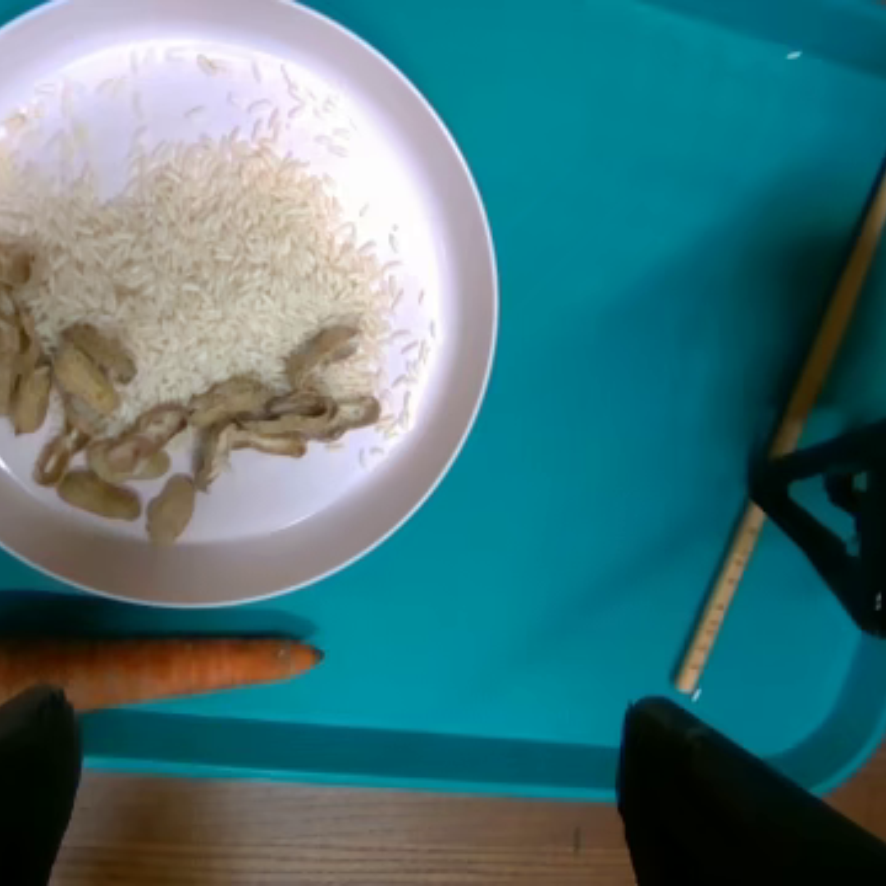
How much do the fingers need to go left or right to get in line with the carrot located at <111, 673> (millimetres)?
From here, 79 mm left.
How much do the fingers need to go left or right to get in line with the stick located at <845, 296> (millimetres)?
From here, 184 mm right.
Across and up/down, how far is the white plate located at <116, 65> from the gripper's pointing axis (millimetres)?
You'd move 69 mm left and 70 mm up.
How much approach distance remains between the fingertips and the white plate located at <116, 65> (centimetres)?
About 18.8 cm along the axis.
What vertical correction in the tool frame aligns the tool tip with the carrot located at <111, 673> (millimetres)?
Move the gripper 113 mm down.
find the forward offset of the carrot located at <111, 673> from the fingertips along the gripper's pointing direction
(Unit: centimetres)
It's 13.4 cm.
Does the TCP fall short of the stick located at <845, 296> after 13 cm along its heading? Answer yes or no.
Yes
